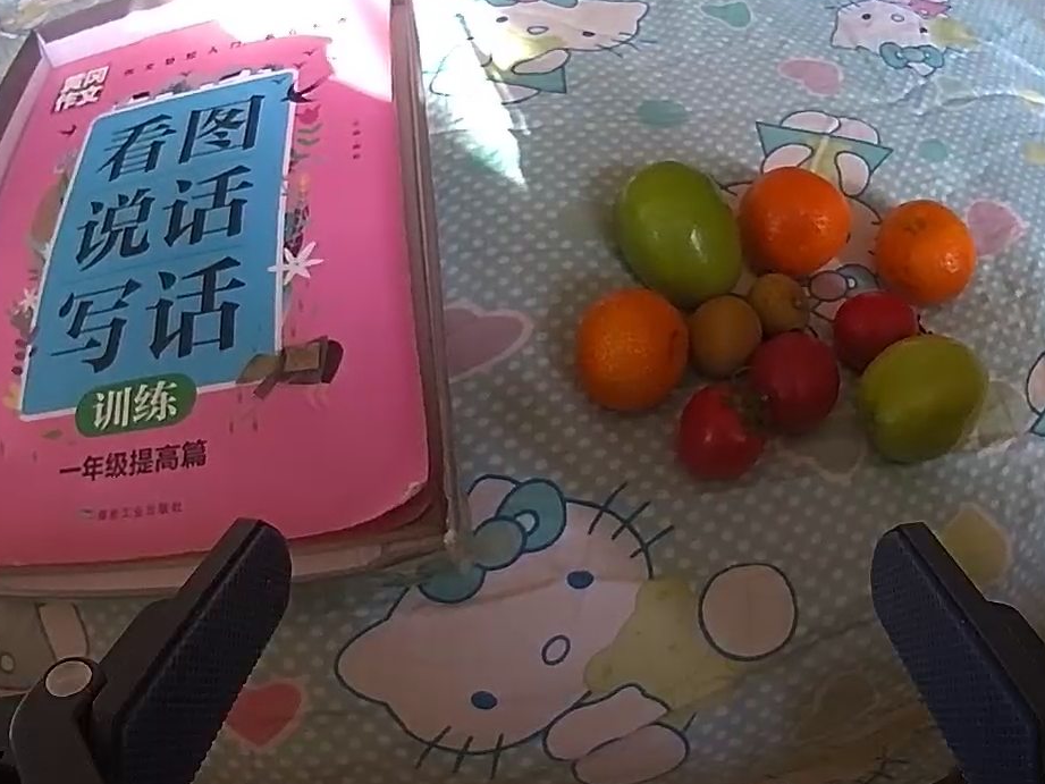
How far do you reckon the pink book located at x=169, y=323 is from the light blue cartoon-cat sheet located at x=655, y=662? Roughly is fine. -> Around 194 mm
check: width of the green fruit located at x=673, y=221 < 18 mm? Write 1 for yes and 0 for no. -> 0
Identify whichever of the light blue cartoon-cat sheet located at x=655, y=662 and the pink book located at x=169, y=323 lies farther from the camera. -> The pink book
